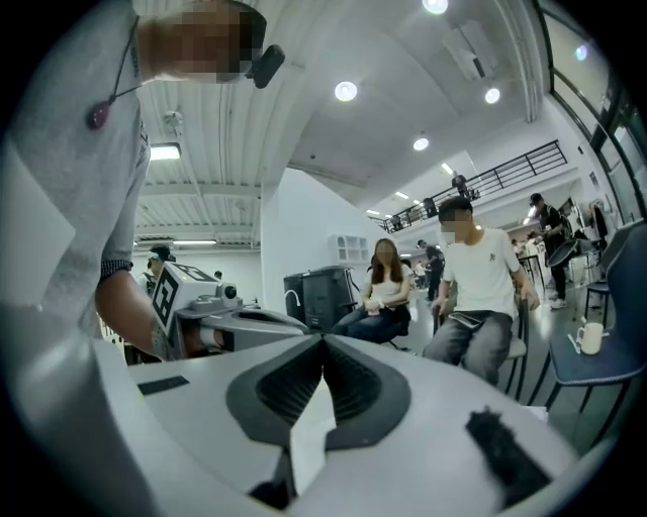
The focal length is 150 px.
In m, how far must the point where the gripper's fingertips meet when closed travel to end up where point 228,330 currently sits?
0.087

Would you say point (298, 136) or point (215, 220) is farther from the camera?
point (215, 220)

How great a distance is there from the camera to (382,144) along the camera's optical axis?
4.740 metres

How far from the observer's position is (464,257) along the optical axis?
656 mm

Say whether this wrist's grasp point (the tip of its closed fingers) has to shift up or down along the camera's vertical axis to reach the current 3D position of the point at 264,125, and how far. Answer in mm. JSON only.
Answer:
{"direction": "up", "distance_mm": 1533}

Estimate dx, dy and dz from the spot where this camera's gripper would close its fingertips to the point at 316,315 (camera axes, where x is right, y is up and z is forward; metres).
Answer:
(-0.106, -0.626, 1.652)

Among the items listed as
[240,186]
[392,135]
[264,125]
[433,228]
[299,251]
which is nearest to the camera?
[264,125]

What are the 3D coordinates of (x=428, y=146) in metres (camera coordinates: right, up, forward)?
(4.033, 4.456, 4.564)

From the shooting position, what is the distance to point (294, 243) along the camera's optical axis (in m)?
2.931

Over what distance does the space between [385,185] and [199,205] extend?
274.21 inches

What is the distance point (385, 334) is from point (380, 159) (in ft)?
22.313

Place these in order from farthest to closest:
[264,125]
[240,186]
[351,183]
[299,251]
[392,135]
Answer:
[351,183], [392,135], [299,251], [240,186], [264,125]

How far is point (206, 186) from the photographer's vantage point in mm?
1923

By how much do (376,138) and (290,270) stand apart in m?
5.410

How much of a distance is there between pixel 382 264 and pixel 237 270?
4141 millimetres

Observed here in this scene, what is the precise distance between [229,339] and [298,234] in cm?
299.8

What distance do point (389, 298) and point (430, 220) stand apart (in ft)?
18.232

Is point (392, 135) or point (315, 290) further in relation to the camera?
point (392, 135)

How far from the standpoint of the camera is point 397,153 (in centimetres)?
520.8

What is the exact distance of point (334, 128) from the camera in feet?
13.084

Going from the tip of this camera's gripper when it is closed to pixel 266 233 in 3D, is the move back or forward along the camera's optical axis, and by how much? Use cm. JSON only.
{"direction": "forward", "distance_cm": 182.3}

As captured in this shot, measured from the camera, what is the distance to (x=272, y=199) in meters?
2.035

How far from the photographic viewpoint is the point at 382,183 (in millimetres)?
6458

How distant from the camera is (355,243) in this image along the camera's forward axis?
3.566 metres

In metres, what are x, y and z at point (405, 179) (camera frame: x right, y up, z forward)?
(3.363, 3.384, 5.600)

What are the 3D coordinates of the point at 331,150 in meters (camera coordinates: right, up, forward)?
(0.172, 3.990, 4.931)

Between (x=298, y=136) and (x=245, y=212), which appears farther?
(x=245, y=212)
